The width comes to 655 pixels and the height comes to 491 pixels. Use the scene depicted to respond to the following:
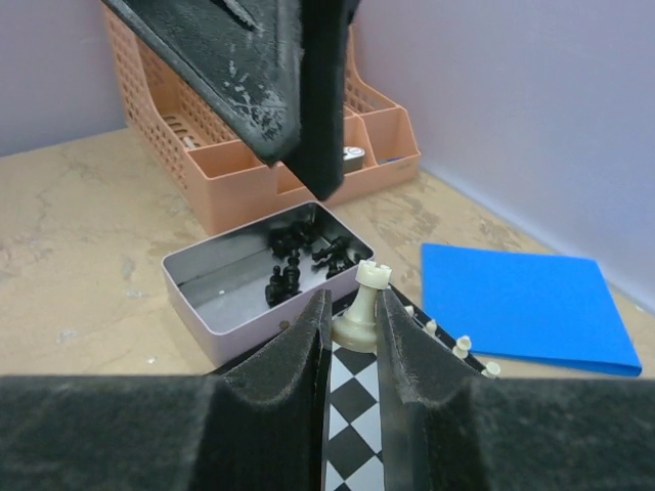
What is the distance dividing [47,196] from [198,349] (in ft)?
1.009

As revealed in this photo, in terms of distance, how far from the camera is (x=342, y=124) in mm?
174

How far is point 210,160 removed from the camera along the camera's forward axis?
0.522m

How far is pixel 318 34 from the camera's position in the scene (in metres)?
0.178

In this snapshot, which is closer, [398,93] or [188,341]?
[188,341]

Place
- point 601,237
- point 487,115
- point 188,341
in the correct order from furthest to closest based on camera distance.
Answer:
point 487,115, point 601,237, point 188,341

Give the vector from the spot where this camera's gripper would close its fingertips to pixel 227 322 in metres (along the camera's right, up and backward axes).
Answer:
(-0.107, -0.058, -0.295)

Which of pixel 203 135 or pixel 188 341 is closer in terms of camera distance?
pixel 188 341

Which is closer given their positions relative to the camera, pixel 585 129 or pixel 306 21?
pixel 306 21

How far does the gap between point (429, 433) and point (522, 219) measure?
2.106 ft

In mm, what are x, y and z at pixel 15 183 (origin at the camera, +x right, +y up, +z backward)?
(-388, 77, -580)

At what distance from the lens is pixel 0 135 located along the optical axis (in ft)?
2.054

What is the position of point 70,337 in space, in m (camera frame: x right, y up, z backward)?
(-0.235, -0.084, -0.421)

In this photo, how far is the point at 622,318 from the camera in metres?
0.497

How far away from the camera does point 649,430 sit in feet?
0.097

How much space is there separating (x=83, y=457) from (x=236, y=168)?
52.9cm

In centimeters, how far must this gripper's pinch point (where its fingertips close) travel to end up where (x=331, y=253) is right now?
36.6

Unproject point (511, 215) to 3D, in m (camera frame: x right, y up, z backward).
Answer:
(0.272, 0.045, -0.641)

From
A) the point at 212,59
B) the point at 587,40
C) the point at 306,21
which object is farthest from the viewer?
the point at 587,40

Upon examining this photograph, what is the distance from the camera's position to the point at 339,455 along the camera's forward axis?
0.341 m

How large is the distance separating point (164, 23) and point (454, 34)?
0.563 meters

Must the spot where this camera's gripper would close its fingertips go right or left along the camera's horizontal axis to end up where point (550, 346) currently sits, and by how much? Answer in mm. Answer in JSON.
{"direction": "right", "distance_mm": 223}

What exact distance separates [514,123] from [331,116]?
0.492 metres

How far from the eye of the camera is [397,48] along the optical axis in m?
0.673

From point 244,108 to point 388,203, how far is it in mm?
518

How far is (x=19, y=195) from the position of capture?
564mm

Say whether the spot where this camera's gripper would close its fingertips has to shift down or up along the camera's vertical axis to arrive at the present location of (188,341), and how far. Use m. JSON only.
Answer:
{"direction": "down", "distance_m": 0.073}
